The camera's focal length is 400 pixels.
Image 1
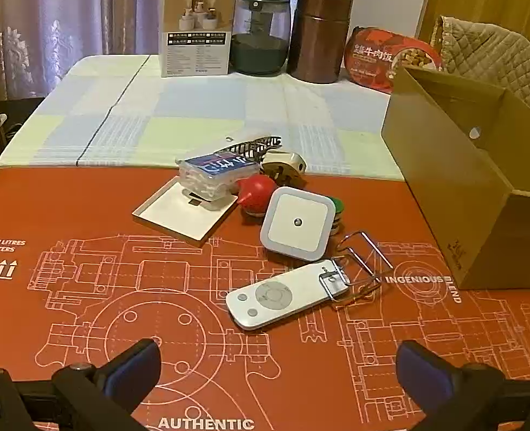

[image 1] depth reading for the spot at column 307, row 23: 74 cm
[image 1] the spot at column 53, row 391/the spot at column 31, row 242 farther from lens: the spot at column 31, row 242
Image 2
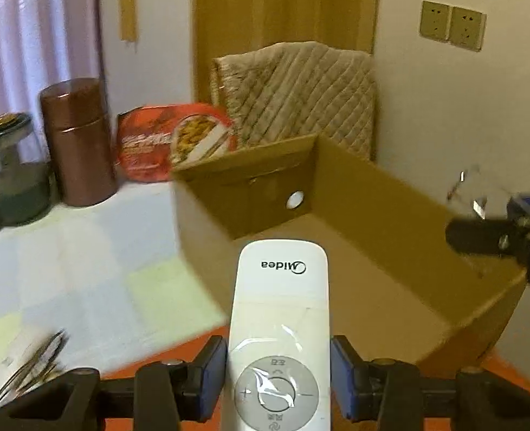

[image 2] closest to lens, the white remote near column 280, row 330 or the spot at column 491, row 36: the white remote near column 280, row 330
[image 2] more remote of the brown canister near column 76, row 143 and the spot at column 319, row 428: the brown canister near column 76, row 143
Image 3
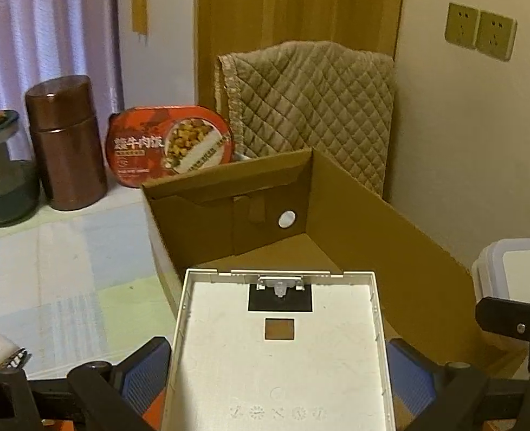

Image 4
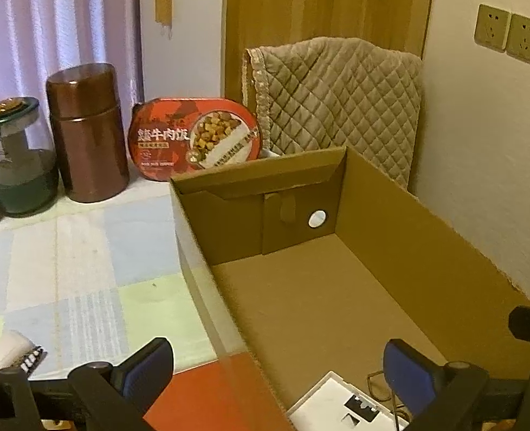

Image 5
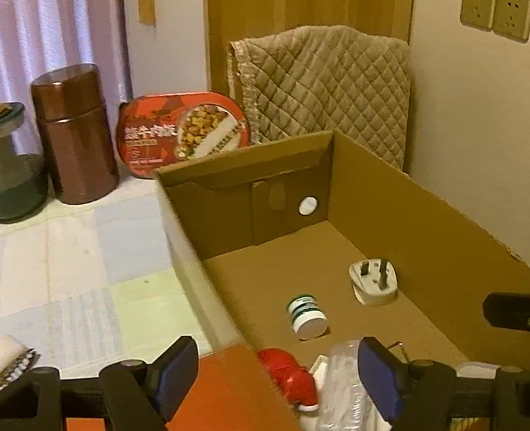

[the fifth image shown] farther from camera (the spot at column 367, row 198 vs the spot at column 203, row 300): the spot at column 367, row 198
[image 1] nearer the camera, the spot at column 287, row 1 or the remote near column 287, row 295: the remote near column 287, row 295
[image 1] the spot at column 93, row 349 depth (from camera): 30 cm
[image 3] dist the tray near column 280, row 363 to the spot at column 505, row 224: 80 cm
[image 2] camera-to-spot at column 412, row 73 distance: 93 cm
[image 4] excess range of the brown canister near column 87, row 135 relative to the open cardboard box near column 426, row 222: 17 cm
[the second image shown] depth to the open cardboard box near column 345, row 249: 55 cm
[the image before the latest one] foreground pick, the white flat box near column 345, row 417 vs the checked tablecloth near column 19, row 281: the white flat box
